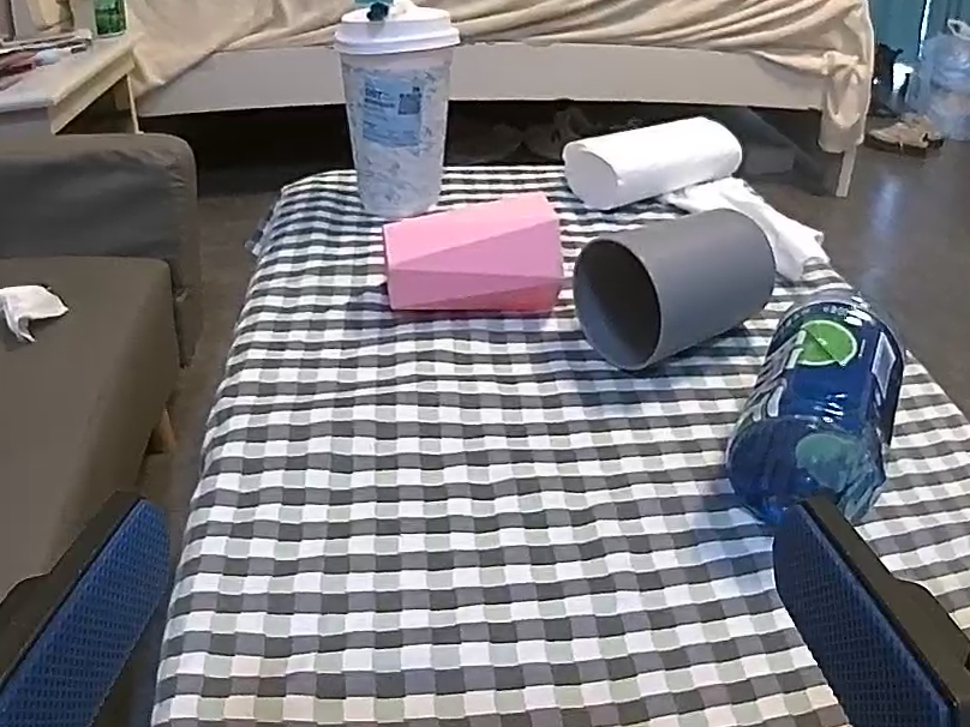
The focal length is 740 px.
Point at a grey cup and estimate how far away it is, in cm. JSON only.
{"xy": [660, 289], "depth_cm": 34.8}
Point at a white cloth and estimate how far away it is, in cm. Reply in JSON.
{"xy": [800, 257], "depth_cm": 45.7}
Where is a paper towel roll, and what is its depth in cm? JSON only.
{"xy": [614, 170], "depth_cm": 53.1}
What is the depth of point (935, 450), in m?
0.324
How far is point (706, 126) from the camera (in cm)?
59.0
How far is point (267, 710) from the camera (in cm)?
21.2
